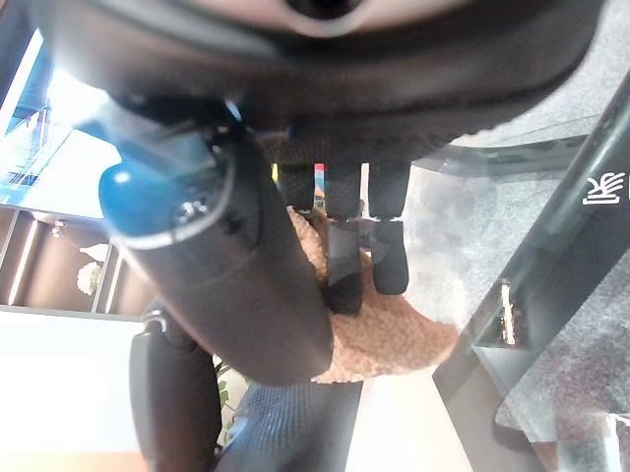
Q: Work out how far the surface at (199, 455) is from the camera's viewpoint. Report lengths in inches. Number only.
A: 5.7
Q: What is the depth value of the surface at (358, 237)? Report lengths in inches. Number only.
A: 4.2
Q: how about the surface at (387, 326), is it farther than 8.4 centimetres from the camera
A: Yes.
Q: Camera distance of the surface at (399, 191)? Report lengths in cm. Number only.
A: 10.6
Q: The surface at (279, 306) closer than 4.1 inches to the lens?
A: Yes.
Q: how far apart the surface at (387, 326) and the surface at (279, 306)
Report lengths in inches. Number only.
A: 2.4
